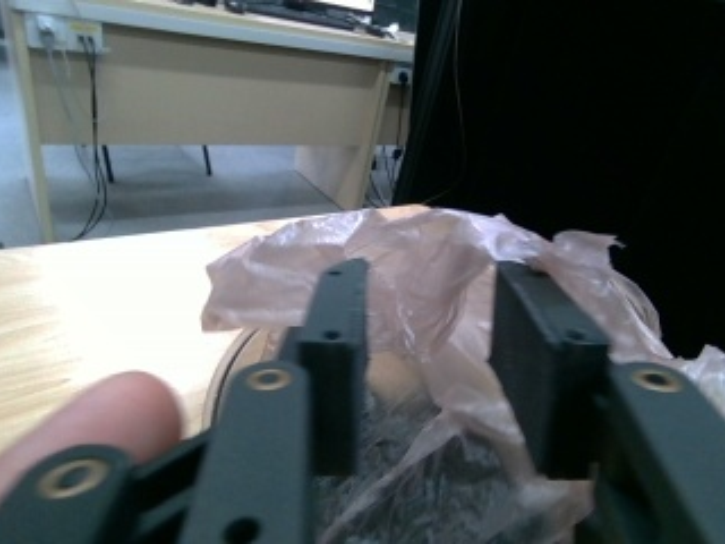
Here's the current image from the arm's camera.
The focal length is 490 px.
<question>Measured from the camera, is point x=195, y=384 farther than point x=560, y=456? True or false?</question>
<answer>true</answer>
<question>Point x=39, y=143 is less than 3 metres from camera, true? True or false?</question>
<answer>true</answer>
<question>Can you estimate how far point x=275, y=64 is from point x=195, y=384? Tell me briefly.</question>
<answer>About 1.50 metres.</answer>
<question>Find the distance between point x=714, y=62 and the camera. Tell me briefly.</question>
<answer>0.98 metres.</answer>
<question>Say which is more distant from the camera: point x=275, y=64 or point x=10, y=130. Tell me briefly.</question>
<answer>It's point x=10, y=130.</answer>
